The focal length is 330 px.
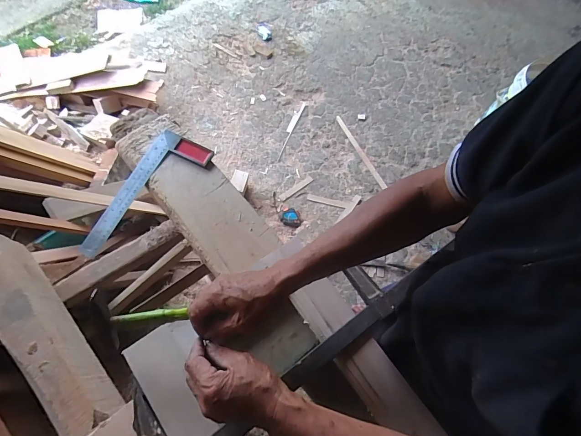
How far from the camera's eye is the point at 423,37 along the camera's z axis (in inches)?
75.70

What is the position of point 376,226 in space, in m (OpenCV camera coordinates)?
(0.108, 0.011, 0.420)

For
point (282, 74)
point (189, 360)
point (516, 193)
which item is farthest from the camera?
point (282, 74)

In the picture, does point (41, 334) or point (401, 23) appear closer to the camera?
point (41, 334)

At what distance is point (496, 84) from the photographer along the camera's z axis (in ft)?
5.956

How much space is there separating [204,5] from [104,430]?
6.703 ft

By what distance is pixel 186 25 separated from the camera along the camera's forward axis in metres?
1.767

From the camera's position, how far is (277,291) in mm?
417

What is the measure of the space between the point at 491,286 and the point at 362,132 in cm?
143.0

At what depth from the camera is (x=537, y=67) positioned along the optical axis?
141.7cm

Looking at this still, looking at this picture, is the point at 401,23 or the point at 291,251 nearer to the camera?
the point at 291,251

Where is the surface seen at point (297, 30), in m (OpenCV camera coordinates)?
(0.039, -1.031, 1.841)

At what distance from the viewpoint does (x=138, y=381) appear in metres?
0.465

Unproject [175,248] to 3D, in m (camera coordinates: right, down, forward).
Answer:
(-0.293, 0.079, 0.853)

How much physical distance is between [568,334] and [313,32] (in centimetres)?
196.6

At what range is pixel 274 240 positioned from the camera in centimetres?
66.6

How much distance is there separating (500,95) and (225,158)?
1.297 m

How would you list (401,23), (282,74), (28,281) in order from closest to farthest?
1. (28,281)
2. (282,74)
3. (401,23)

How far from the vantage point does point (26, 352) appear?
0.533 meters

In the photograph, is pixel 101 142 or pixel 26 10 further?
pixel 26 10

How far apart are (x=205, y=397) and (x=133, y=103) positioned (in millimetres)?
1486

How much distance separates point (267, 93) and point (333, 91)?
0.338 meters

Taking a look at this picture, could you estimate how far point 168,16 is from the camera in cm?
182.5
